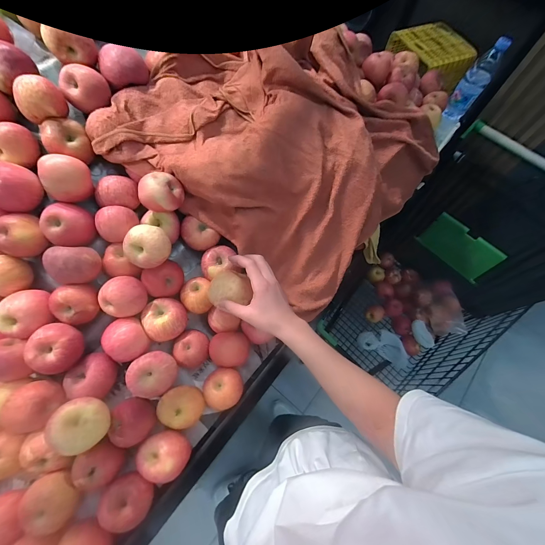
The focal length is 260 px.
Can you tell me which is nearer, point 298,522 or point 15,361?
point 298,522

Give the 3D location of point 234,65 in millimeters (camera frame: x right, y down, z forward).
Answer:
(-83, -454, 579)

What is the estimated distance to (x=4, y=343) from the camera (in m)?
0.436

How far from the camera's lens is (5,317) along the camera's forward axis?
0.431 metres

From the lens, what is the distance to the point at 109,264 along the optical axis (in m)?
0.487

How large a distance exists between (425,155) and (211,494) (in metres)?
1.478

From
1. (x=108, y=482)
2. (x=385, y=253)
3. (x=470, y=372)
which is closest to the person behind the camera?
(x=108, y=482)

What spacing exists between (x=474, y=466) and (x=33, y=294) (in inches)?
24.91

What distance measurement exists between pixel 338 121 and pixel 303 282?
0.323 m

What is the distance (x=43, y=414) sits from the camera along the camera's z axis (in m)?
0.417

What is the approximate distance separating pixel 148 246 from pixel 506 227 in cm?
106.7

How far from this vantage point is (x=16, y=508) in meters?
0.394

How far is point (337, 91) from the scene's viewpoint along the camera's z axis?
0.605 meters

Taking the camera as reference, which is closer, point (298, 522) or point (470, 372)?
point (298, 522)

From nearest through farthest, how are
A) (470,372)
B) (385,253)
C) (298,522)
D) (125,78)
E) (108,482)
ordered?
(298,522), (108,482), (125,78), (385,253), (470,372)

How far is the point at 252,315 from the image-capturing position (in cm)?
43.4

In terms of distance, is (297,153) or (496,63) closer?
(297,153)

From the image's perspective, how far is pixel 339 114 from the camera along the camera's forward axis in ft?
1.727

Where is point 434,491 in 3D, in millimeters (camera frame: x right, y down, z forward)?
(127, 172, 208)

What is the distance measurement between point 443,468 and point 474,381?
1464mm

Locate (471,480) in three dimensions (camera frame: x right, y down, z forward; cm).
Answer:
(14.5, 15.2, 19.3)

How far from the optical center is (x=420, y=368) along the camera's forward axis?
2.914ft

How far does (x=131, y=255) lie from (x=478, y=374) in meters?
1.642
